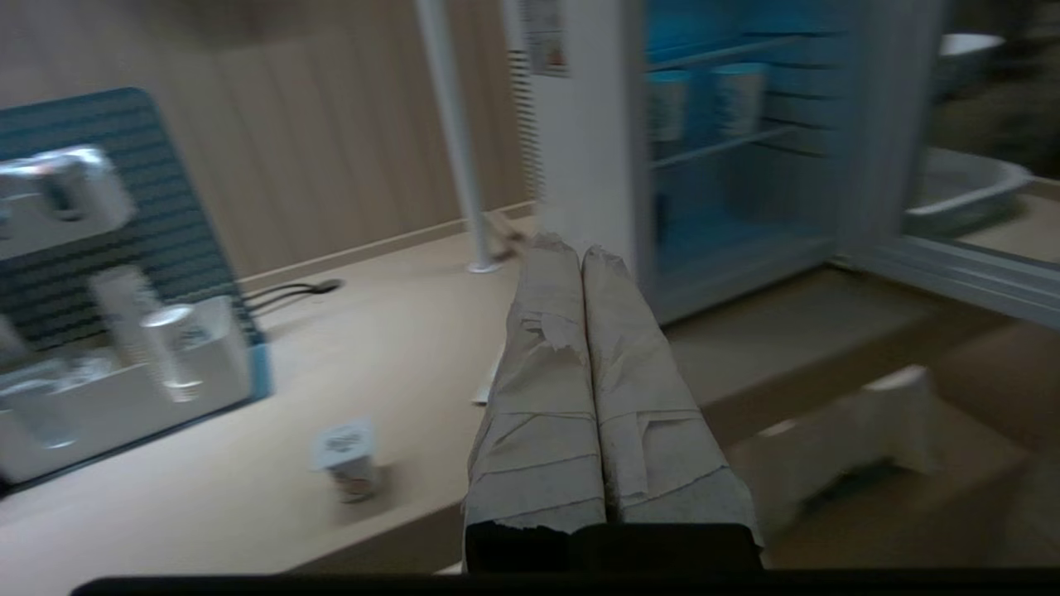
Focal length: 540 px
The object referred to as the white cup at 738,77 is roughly 97mm long.
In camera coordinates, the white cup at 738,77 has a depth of 727mm.
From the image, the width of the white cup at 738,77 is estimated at 63mm.
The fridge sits 933mm from the camera.
